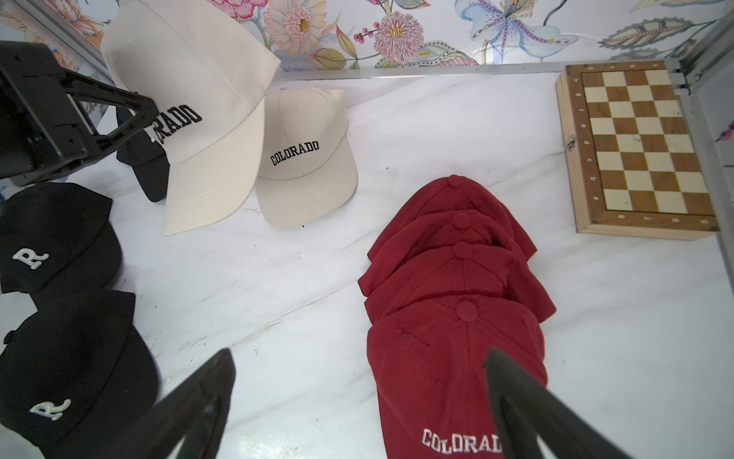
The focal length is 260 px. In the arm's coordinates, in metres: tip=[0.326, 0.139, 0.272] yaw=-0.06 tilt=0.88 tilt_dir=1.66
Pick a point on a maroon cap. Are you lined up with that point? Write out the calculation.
Maroon cap: at (449, 193)
Where the gripper would land if lowered vertically: (390, 350)
Offset right in the picture: about 0.072 m
Offset up in the picture: about 0.149 m
Picture right, in the arm's axes = (cos(yaw), sin(yaw)) = (cos(-0.06), sin(-0.06)) = (0.998, -0.060)
Picture up, in the arm's axes = (-sin(yaw), cos(yaw)) = (0.060, 0.998)
Move = offset right * picture right + offset up * picture up = 0.072 * (0.998, -0.060) + 0.149 * (0.060, 0.998) = (0.081, 0.144) m
New position = tip + move = (0.326, 0.139) + (0.081, 0.144) = (0.407, 0.283) m
Distance to move = sqrt(0.081^2 + 0.144^2) = 0.165 m
Lined up (within 0.02 m)? 0.165 >= 0.02, so no
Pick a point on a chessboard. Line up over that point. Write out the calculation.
Chessboard: at (638, 185)
Where the gripper would land if lowered vertically: (390, 350)
Offset right in the picture: about 0.305 m
Offset up in the picture: about 0.171 m
Picture right, in the arm's axes = (cos(yaw), sin(yaw)) = (cos(-0.06), sin(-0.06)) = (0.998, -0.060)
Picture up, in the arm's axes = (-sin(yaw), cos(yaw)) = (0.060, 0.998)
Move = offset right * picture right + offset up * picture up = 0.305 * (0.998, -0.060) + 0.171 * (0.060, 0.998) = (0.315, 0.152) m
New position = tip + move = (0.326, 0.139) + (0.315, 0.152) = (0.641, 0.291) m
Distance to move = sqrt(0.315^2 + 0.152^2) = 0.350 m
Lined up to begin with (within 0.02 m)? 0.350 >= 0.02, so no
